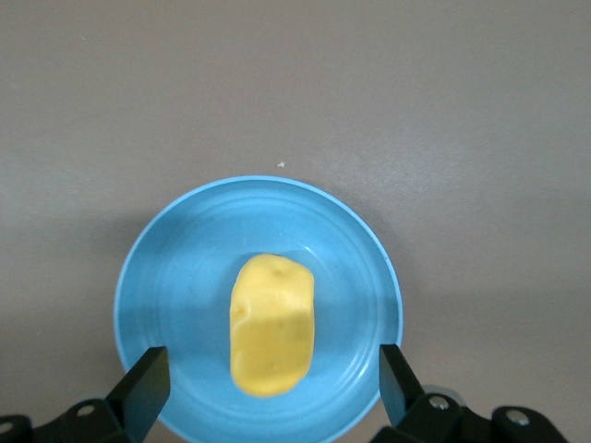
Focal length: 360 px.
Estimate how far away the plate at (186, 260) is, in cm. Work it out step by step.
Physical size ≈ 19.6 cm
Edge pixels: (114, 309), (401, 309)
Size in the image = 401 - 114 = 287 px
Distance from the camera = focal length · physical size / size in the image = 360 · 19.6 / 287 = 24.6 cm
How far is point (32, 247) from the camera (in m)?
0.27
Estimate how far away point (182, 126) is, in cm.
26.4
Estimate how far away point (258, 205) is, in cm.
25.0
